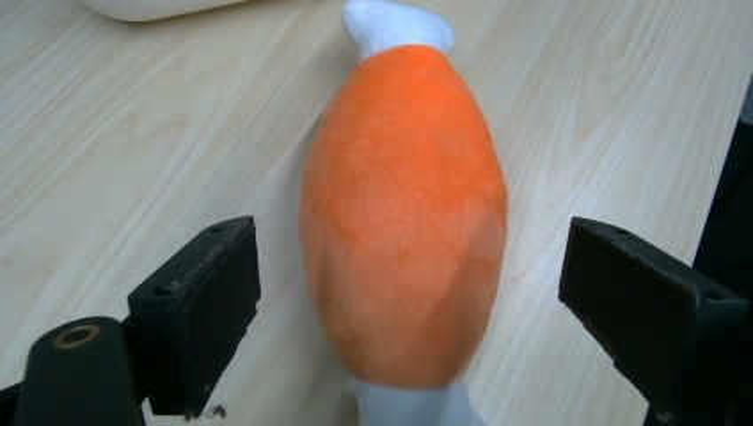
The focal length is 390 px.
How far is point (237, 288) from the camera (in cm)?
8.2
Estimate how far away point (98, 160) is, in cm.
17.4
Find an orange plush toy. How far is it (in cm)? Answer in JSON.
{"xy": [404, 194], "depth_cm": 12.5}
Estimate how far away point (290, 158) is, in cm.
17.9
